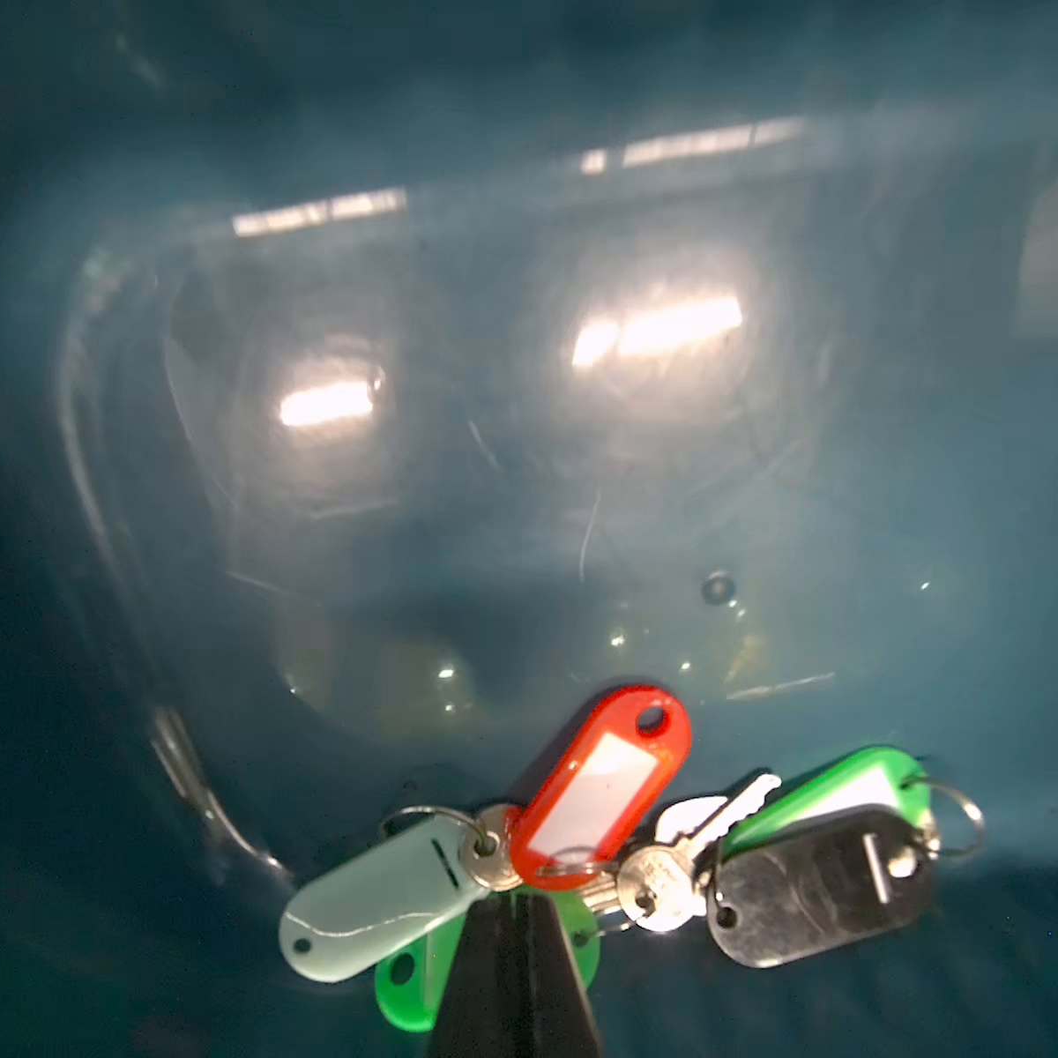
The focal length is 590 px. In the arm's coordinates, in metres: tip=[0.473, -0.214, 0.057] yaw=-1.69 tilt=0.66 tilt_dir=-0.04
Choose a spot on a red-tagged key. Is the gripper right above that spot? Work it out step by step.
Red-tagged key: at (630, 747)
Going straight down, the gripper lands at: (524, 838)
Error right in the picture ≈ 0.022 m
Error up in the picture ≈ 0.019 m
Picture right, in the arm's axes = (cos(yaw), sin(yaw)) = (cos(-1.69), sin(-1.69)) = (-0.119, -0.993)
Picture up, in the arm's axes = (-sin(yaw), cos(yaw)) = (0.993, -0.119)
Move = error right · picture right + error up · picture up = 0.022 · (-0.119, -0.993) + 0.019 · (0.993, -0.119) = (0.016, -0.024) m
Target = tip + move = (0.473, -0.214) + (0.016, -0.024) = (0.489, -0.238) m
Distance to move = √(0.016² + (-0.024)²) = 0.029 m
Lined up (within 0.02 m)? 0.029 ≥ 0.02, so no
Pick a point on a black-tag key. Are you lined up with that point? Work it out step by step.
Black-tag key: at (836, 883)
Going straight down, the gripper lands at: (524, 838)
Error right in the picture ≈ 0.066 m
Error up in the picture ≈ -0.009 m
Picture right, in the arm's axes = (cos(yaw), sin(yaw)) = (cos(-1.69), sin(-1.69)) = (-0.119, -0.993)
Picture up, in the arm's axes = (-sin(yaw), cos(yaw)) = (0.993, -0.119)
Move = error right · picture right + error up · picture up = 0.066 · (-0.119, -0.993) + (-0.009) · (0.993, -0.119) = (-0.017, -0.064) m
Target = tip + move = (0.473, -0.214) + (-0.017, -0.064) = (0.456, -0.278) m
Distance to move = √((-0.017)² + (-0.064)²) = 0.066 m
Lined up (within 0.02 m)? 0.066 ≥ 0.02, so no
